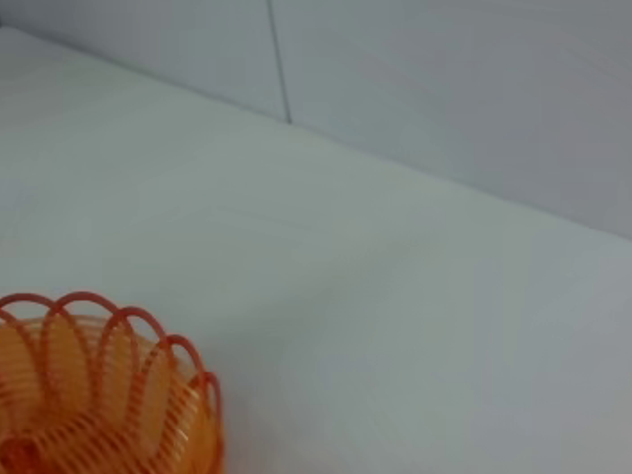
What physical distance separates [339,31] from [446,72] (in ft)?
0.246

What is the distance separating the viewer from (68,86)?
2.558 ft

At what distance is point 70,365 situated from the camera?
17.79 inches

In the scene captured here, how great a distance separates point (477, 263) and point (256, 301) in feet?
0.342

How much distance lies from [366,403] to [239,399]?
5.4 centimetres

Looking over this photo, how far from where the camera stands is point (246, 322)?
50.0cm

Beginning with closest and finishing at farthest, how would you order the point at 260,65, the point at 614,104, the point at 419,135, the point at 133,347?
1. the point at 133,347
2. the point at 614,104
3. the point at 419,135
4. the point at 260,65

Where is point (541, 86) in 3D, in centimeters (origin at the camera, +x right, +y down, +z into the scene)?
(10.2, -6.8, 50.4)

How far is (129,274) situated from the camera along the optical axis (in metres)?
0.551

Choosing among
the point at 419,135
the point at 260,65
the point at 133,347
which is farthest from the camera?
the point at 260,65

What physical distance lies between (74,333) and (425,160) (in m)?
0.226

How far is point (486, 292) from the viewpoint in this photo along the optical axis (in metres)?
0.494

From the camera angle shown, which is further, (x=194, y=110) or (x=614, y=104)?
(x=194, y=110)

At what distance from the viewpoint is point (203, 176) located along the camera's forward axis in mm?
630

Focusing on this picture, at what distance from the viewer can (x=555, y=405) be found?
427mm

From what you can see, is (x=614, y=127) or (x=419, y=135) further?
(x=419, y=135)

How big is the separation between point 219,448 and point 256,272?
0.589 feet

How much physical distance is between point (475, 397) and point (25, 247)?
277mm

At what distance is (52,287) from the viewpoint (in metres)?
0.551

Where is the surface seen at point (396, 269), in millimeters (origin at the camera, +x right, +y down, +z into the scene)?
(38, 15, 519)

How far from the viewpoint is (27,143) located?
0.705 metres

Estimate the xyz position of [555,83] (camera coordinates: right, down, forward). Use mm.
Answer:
(107, -69, 497)

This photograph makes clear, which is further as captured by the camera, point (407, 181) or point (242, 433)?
point (407, 181)
